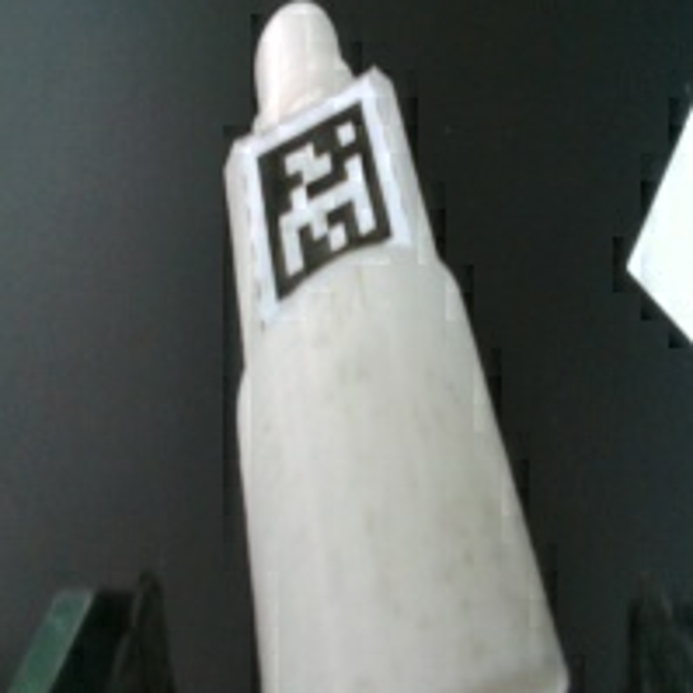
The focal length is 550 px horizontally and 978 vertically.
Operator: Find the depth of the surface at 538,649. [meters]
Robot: Close to 0.068 meters.
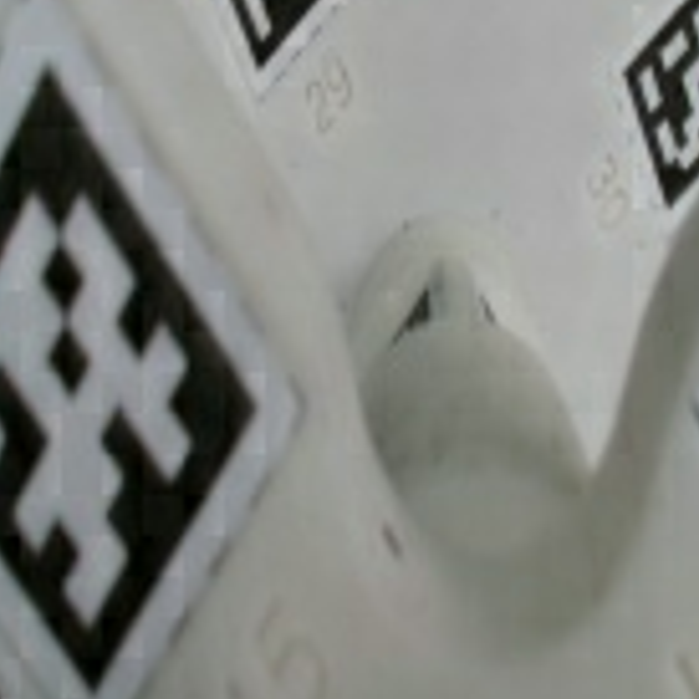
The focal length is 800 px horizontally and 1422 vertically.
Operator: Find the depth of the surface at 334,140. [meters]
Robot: Close to 0.174 meters.
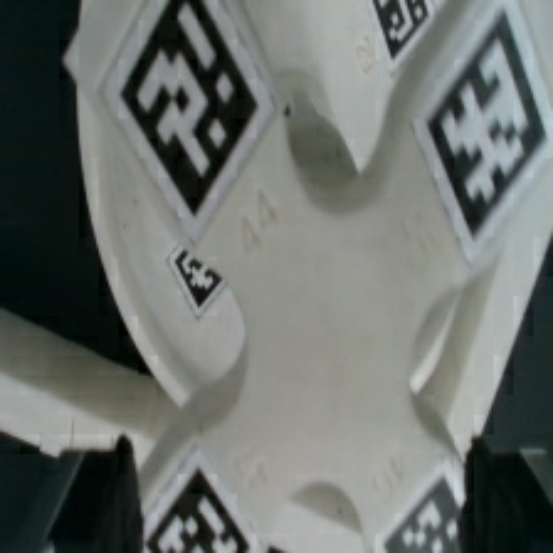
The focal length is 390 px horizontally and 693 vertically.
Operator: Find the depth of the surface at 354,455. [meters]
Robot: Close to 0.099 meters.
